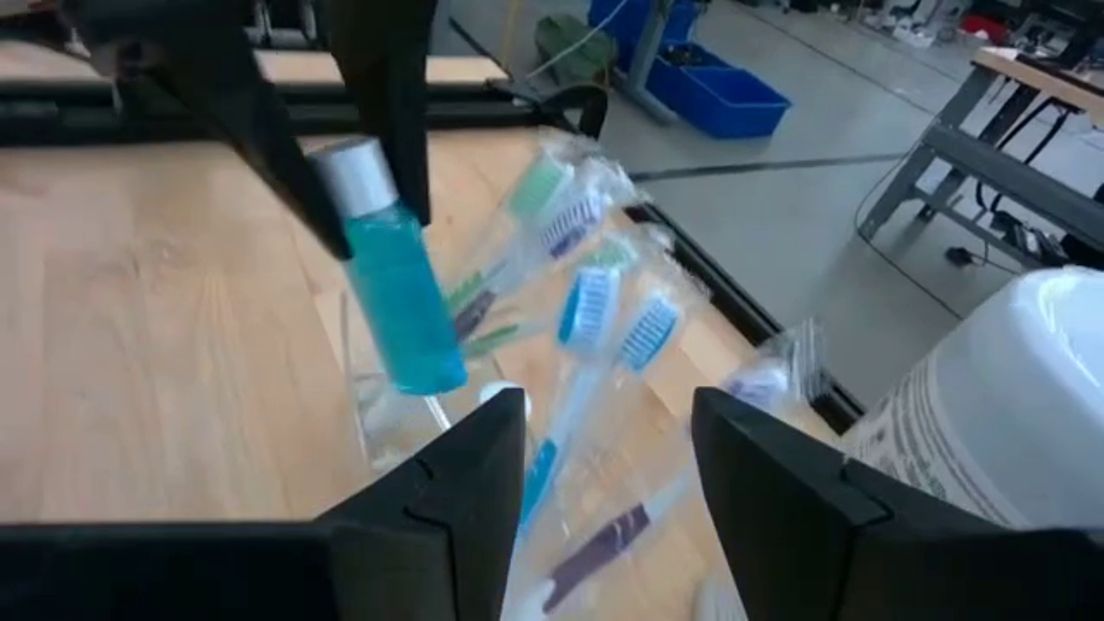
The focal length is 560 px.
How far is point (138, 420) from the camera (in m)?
0.289
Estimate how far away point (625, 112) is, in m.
2.894
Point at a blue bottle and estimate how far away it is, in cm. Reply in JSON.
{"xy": [388, 269], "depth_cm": 17.7}
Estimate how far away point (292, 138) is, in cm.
14.8
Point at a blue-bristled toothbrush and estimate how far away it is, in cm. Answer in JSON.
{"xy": [583, 390], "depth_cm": 21.3}
